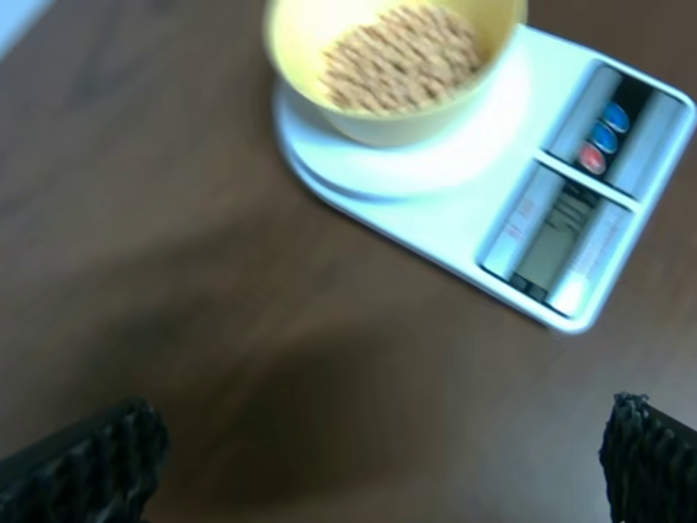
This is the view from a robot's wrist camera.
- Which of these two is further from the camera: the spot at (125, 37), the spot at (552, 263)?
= spot at (125, 37)
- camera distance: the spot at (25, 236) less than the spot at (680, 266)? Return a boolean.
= False
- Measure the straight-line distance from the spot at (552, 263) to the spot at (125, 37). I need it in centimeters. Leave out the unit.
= 35.9
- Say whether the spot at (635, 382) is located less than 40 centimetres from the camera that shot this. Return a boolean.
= True
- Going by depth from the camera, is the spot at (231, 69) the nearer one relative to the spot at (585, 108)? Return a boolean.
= False
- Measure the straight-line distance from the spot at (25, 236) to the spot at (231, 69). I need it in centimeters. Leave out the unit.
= 17.9
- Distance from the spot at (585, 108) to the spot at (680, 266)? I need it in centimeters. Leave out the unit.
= 9.8
